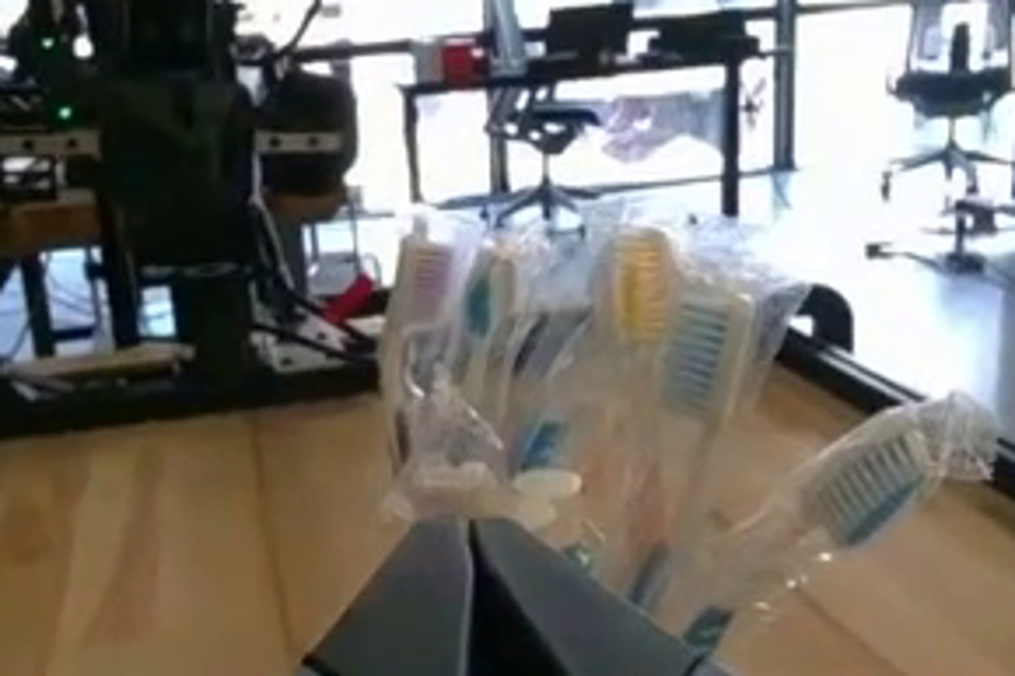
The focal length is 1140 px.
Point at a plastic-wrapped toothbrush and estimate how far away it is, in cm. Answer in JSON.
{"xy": [922, 446], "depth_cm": 22.3}
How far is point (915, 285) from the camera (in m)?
3.689
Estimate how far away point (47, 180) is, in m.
1.763
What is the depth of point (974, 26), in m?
4.010
